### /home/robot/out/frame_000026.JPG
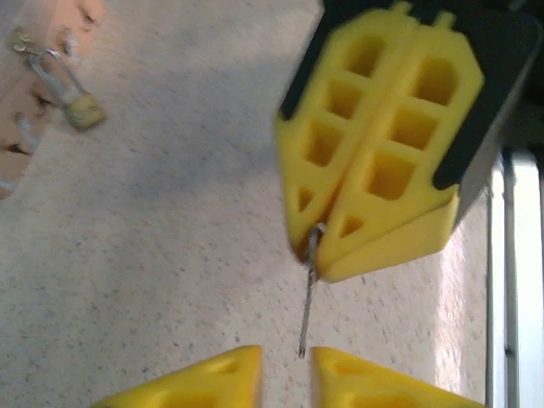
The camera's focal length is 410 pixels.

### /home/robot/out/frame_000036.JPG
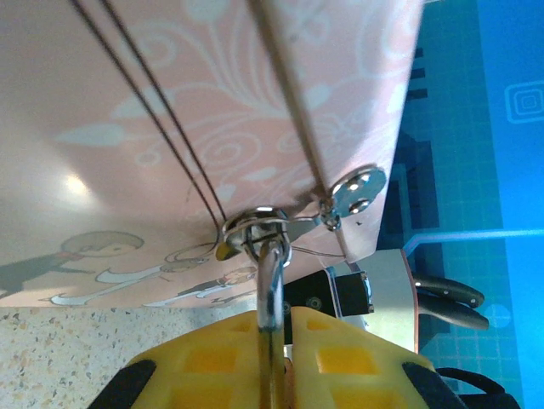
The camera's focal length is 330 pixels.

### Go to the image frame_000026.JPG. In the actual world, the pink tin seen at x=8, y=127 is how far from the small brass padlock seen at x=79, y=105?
6.1cm

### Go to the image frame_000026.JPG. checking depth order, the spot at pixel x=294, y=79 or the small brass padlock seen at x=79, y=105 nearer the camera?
the spot at pixel x=294, y=79

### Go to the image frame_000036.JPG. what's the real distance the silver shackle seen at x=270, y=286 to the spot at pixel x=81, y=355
14.0cm

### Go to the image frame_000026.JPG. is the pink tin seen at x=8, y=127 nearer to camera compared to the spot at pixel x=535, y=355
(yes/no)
no

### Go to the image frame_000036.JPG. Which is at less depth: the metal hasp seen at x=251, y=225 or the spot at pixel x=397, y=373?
the spot at pixel x=397, y=373

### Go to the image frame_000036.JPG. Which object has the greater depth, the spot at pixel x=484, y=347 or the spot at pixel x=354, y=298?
the spot at pixel x=484, y=347

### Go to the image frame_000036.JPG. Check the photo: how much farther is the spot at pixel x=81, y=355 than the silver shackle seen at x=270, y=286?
9.1cm

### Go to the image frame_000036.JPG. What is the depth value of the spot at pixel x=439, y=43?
66.5cm

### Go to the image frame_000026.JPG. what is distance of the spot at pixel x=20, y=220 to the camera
36.3cm

